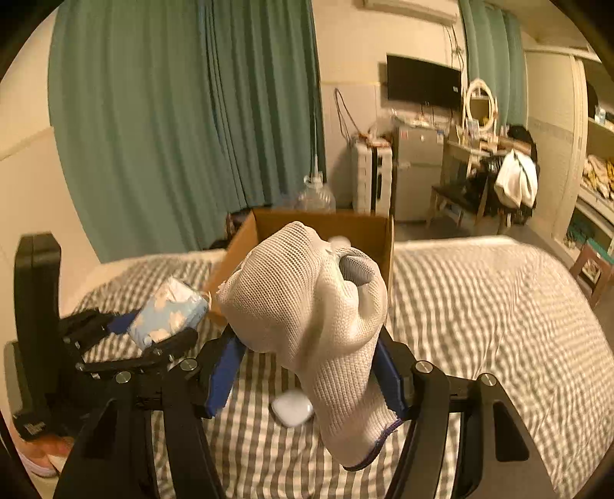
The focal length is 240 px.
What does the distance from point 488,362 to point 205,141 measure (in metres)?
1.921

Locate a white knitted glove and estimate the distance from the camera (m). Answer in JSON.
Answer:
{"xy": [315, 307], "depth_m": 0.087}

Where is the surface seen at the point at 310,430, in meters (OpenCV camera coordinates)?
(0.005, 0.197, 0.217)

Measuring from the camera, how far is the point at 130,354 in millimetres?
268

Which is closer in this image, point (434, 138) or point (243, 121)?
point (434, 138)

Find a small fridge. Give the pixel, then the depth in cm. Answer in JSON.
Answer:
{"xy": [418, 169], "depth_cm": 150.8}

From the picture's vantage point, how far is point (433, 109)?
4.912 feet

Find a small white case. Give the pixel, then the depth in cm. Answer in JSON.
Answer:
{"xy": [292, 411], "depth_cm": 22.8}

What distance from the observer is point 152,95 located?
80.2cm

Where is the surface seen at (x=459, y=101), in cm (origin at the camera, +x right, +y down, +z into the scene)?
(132.2, -134.6, 137.5)

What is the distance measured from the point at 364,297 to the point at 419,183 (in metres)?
1.789

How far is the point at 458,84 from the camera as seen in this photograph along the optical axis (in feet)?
4.208

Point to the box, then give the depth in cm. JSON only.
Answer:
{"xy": [380, 230], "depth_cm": 31.6}

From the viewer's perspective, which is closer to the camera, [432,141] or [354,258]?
[354,258]

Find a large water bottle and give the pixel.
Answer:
(315,196)

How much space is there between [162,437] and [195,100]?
182.0 cm

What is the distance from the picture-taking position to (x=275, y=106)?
1609 mm

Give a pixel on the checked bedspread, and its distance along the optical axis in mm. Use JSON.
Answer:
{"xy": [480, 307], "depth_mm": 281}

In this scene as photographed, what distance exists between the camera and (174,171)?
1.133m

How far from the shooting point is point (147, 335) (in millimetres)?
144

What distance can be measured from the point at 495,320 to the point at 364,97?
1874 millimetres

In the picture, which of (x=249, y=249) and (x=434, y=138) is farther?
(x=434, y=138)

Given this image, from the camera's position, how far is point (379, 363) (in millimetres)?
87
